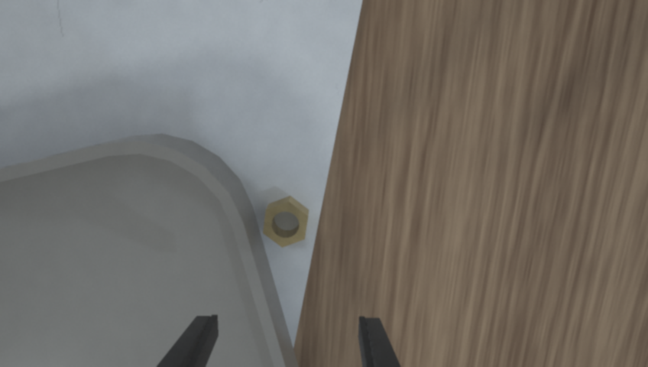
The distance from the camera to the nut located at (280,233) is 0.17 m.
The real-world distance between the point at (107,152) and the nut located at (280,233) is approximately 0.07 m.
The depth of the point at (461,259) is 0.18 m.
Looking through the camera, the point at (107,152) is about 0.15 m away.
The distance from the camera to the point at (542,251) is 0.18 m.
The distance between the lens and the point at (380,34) is 0.16 m.
The vector from the point at (461,259) to the point at (485,362) has a length of 0.05 m.
From the look of it, the point at (571,75) is 0.16 m from the camera.
